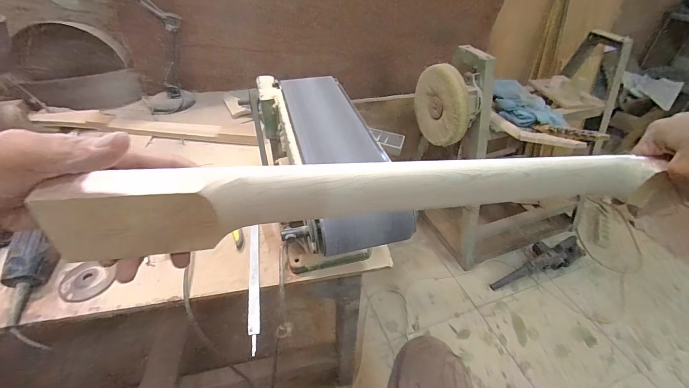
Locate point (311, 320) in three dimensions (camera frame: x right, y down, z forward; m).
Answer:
(-0.124, 0.484, 1.225)

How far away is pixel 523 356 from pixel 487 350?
122 mm

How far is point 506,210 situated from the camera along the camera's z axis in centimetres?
158.6

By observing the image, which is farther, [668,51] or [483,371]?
[668,51]

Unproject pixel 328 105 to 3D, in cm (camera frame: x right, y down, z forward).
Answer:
(-2.5, -14.2, 51.5)

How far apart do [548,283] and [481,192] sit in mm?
1349

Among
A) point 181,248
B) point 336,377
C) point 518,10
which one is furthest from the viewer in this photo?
point 518,10

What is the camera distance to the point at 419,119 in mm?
1192

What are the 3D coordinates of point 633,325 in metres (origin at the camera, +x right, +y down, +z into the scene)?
(1.122, 0.511, 1.247)

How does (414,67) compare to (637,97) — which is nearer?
(414,67)

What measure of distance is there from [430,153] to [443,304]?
642mm

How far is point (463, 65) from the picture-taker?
3.749 ft

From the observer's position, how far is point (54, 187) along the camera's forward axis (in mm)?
196

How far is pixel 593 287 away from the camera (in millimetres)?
1342

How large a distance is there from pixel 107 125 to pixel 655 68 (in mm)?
2856

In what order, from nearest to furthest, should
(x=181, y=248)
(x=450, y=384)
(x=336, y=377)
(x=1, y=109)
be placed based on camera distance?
1. (x=181, y=248)
2. (x=450, y=384)
3. (x=1, y=109)
4. (x=336, y=377)

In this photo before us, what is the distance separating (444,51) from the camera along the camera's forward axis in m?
1.306

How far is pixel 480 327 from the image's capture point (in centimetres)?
123.9

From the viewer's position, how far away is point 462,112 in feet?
3.160

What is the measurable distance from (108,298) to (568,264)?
1.608 meters

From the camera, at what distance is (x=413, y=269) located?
1.439 metres

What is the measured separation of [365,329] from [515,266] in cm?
70.8

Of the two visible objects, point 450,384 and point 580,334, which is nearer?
point 450,384
